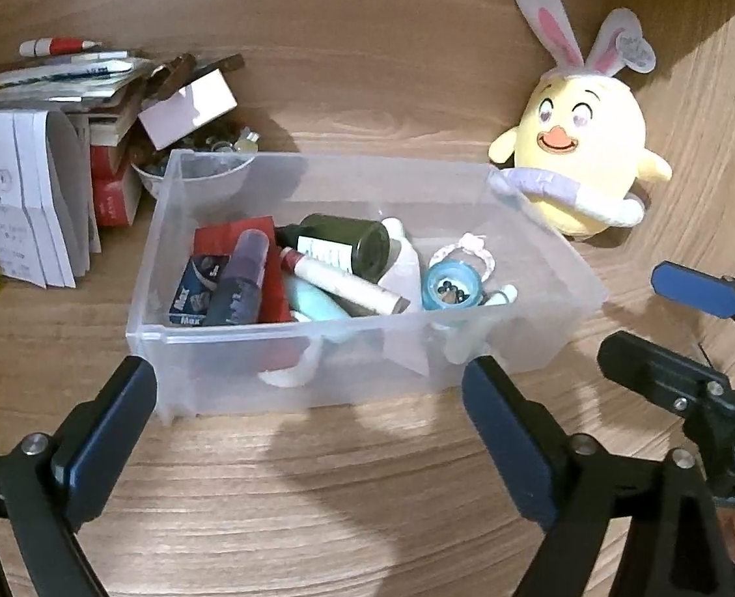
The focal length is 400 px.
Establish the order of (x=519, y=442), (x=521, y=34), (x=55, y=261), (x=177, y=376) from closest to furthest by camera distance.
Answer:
(x=519, y=442), (x=177, y=376), (x=55, y=261), (x=521, y=34)

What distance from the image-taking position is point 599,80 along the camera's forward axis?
30.9cm

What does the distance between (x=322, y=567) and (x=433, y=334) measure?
12.1 centimetres

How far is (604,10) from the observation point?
1.116ft

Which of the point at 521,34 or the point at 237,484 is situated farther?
the point at 521,34

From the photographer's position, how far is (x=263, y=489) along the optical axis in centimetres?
17.5

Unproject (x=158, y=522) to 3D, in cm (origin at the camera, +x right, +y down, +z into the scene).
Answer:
(-9.1, 10.9, 14.7)

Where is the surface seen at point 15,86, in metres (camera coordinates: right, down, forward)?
(-0.232, -0.136, 0.159)

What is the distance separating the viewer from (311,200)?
0.960 feet

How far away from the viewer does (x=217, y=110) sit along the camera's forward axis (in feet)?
0.851

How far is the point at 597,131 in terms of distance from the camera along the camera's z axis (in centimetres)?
31.1

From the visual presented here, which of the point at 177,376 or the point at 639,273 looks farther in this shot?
the point at 639,273

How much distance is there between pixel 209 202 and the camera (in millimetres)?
270

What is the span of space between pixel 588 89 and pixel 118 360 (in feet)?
1.485

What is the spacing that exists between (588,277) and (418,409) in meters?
0.135

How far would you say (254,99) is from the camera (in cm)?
32.9

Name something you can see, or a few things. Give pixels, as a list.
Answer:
- clear plastic bin (545,344)

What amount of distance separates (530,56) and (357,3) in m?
0.217
